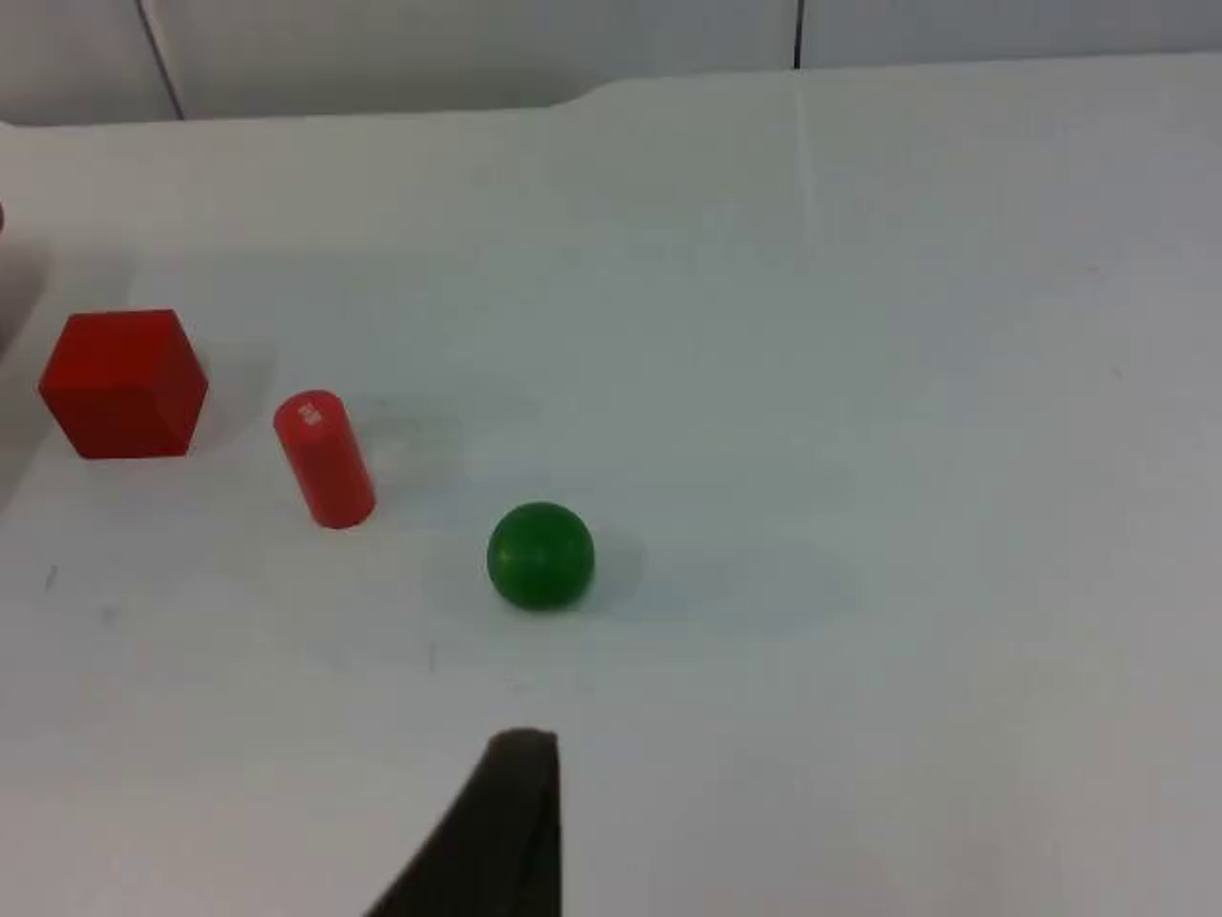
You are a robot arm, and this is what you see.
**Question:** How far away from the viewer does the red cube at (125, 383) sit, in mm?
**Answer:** 510 mm

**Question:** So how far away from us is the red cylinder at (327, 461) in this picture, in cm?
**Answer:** 48.0 cm

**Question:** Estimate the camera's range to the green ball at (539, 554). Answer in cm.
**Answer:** 45.6 cm

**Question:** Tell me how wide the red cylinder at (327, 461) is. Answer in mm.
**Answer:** 28 mm

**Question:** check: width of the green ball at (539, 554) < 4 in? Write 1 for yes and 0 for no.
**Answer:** 1

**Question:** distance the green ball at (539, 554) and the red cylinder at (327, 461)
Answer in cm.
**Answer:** 9.9 cm

